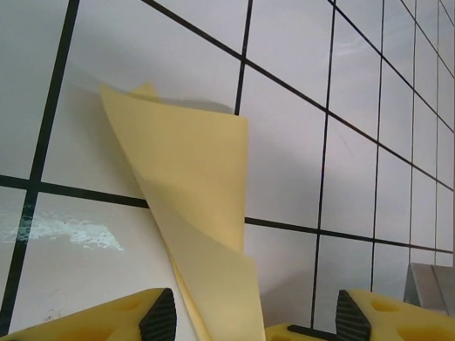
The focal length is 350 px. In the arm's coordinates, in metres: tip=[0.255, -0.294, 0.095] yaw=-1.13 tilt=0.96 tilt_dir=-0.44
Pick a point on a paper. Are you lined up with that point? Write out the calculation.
Paper: at (186, 154)
Where the gripper would land if lowered straight down: (109, 267)
Offset right in the image ≈ 0.038 m
Offset up in the image ≈ 0.055 m
Image right, in the arm's axes = (cos(yaw), sin(yaw)) = (cos(-1.13), sin(-1.13)) = (0.427, -0.904)
Image up, in the arm's axes = (-sin(yaw), cos(yaw)) = (0.904, 0.427)
Move = offset right · image right + offset up · image up = 0.038 · (0.427, -0.904) + 0.055 · (0.904, 0.427) = (0.066, -0.011) m
New position = tip + move = (0.255, -0.294) + (0.066, -0.011) = (0.321, -0.305) m
Length of the move = √(0.066² + (-0.011)²) = 0.067 m
Lined up (within 0.02 m)? 0.067 ≥ 0.02, so no
